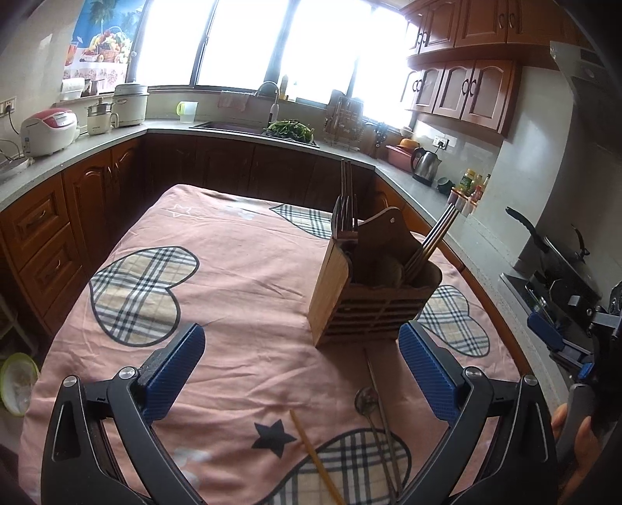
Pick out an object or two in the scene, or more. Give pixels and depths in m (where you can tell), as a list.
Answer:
- metal spoon [369, 400]: 0.235 m
- yellow chopstick [317, 458]: 0.180 m
- rice cooker [49, 130]
- bowl [18, 383]
- grey counter [97, 148]
- pan [556, 253]

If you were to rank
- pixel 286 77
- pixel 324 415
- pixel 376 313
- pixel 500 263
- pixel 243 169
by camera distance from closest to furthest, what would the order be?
pixel 324 415, pixel 376 313, pixel 500 263, pixel 243 169, pixel 286 77

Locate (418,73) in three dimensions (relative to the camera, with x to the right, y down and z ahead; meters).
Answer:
(0.894, -1.367, 1.250)

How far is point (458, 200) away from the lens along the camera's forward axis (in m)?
1.041

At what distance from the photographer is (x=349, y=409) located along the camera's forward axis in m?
0.238

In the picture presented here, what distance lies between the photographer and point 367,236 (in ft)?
0.948

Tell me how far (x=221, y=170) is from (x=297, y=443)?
1400 millimetres

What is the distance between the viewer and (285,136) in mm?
1393

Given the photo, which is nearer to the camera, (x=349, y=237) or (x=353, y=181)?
(x=349, y=237)

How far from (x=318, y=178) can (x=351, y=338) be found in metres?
1.212

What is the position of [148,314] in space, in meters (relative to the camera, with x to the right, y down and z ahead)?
(-0.202, 0.080, 0.269)

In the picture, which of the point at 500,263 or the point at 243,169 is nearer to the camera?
the point at 500,263

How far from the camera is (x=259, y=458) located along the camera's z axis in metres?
0.170

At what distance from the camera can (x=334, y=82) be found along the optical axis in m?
1.631

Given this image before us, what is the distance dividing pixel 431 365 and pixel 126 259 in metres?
0.433

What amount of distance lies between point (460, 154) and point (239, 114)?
1.627m

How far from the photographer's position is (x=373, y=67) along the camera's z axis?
1543 mm

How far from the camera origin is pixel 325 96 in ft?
5.573
